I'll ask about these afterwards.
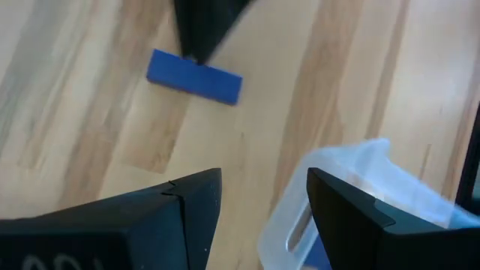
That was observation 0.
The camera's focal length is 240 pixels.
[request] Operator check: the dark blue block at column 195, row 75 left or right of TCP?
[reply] left
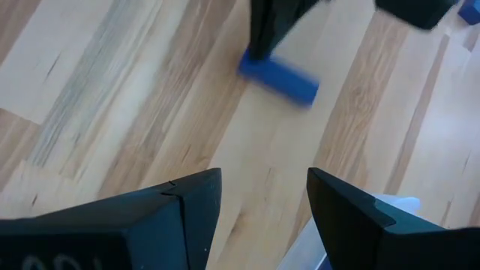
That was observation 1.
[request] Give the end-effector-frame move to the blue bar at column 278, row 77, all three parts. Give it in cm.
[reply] right 2.4 centimetres, up 3.0 centimetres, forward 13.8 centimetres
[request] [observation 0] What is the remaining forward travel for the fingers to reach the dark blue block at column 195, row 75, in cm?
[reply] 10.8 centimetres
